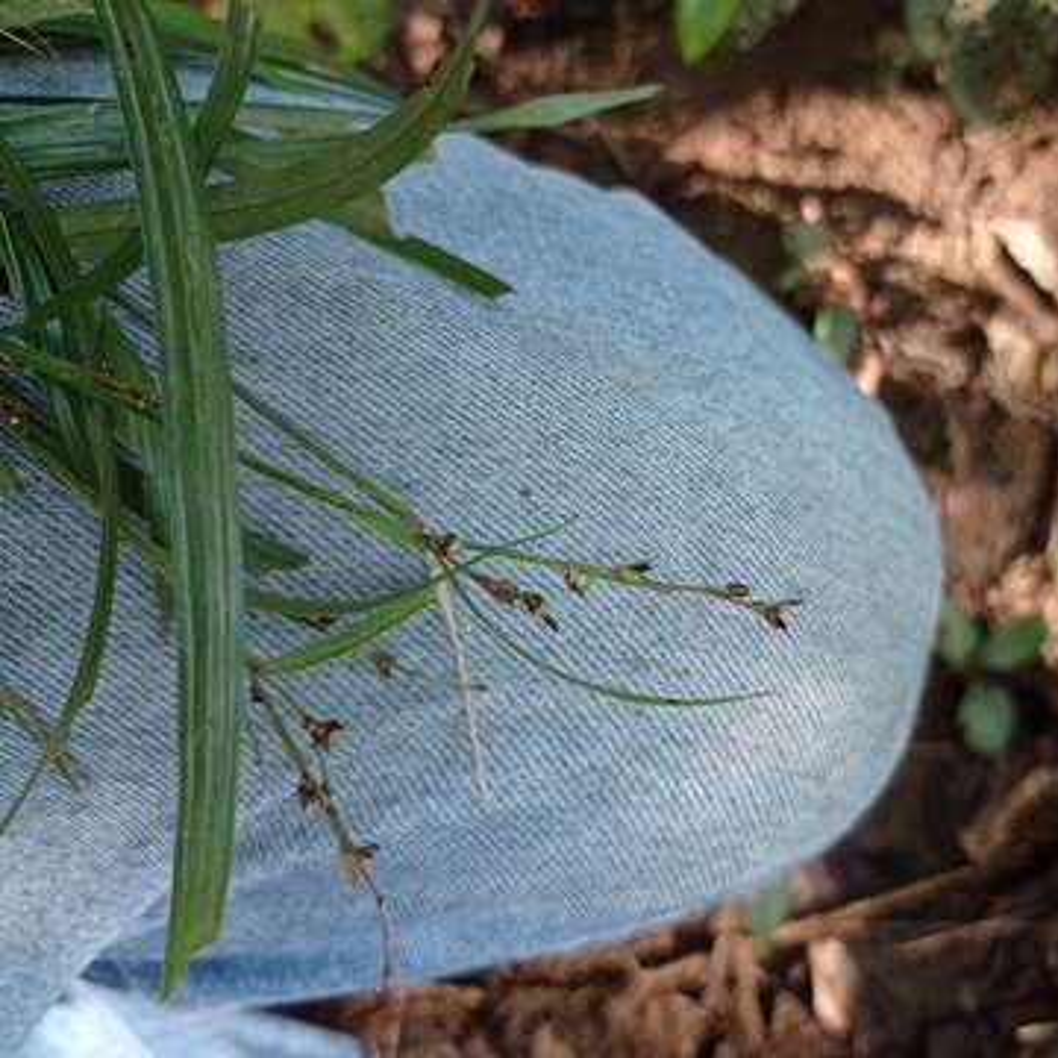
distance from camera to the dry stick on soil at <897, 900>? Answer in a sentence.
The picture puts the dry stick on soil at <897, 900> at a depth of 90.3 cm.
what is distance of the green leaf at <307, 171> to the camera
Answer in a sentence.
The range from the camera to the green leaf at <307, 171> is 54.2 cm.
how far away is the spot at pixel <54, 518> from the camera in this shot
Answer in a sentence.
The z-distance from the camera to the spot at pixel <54, 518> is 60.8 cm.
Which of the small green seedling at <988, 674> and the spot at pixel <868, 642> is at the front, depth-wise? Answer in a sentence.
Of the small green seedling at <988, 674> and the spot at pixel <868, 642>, the lower depth value goes to the spot at pixel <868, 642>.
Tell me how far into the scene the spot at pixel <565, 395> sits, measured from the camera. Answer in a sentence.
Measured from the camera, the spot at pixel <565, 395> is 66.2 cm away.
How far does the spot at pixel <1056, 562> lie from the point of view of this shot? Answer in a sentence.
Seen from the camera, the spot at pixel <1056, 562> lies at a depth of 89.8 cm.
